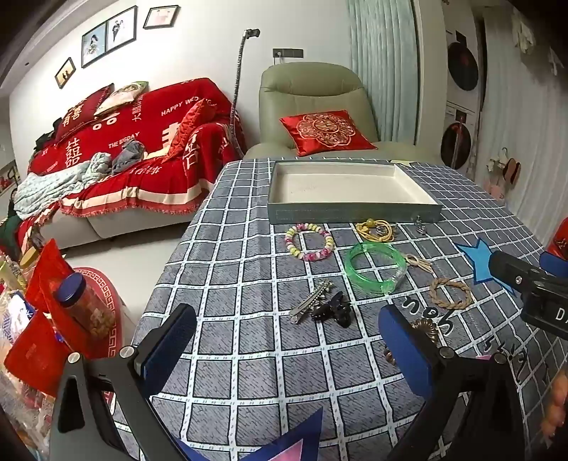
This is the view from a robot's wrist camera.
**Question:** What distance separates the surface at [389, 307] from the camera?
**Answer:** 99 mm

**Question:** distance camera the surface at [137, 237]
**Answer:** 1264 mm

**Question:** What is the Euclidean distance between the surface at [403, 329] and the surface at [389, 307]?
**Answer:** 20 mm

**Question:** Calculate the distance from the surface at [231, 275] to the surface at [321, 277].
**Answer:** 102 mm

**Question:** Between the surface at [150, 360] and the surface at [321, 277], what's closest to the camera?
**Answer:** the surface at [150, 360]

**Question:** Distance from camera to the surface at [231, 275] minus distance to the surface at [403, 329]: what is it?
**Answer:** 168 mm

